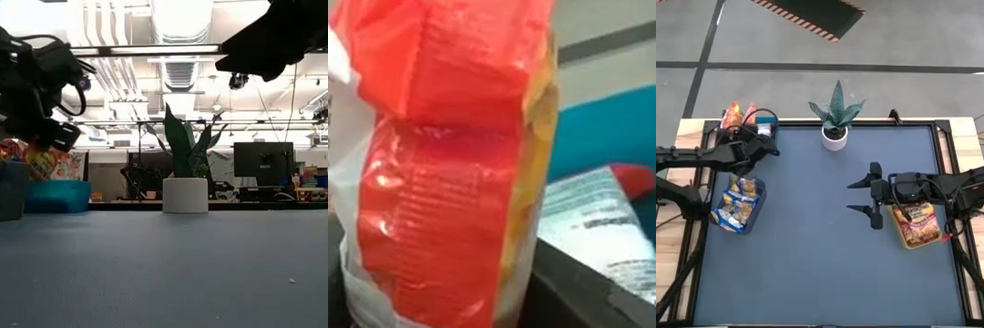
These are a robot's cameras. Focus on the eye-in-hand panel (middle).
Along the camera's viewing axis, the orange-red noodle packet at <445, 118> is 64 millimeters out.
Measured from the camera, the white-printed packet at <610, 246> sits behind point <448, 241> by 146 millimeters.
The range from the camera to point <397, 43> is 64 millimeters.
Between point <400, 173> and point <655, 23>, the lens is nearest to point <400, 173>.
In camera coordinates, point <638, 246> has a depth of 210 millimeters.
From where the picture was taken, point <521, 205> is about 69 millimeters away.
The distance from the camera to point <537, 134> is 69 millimeters.
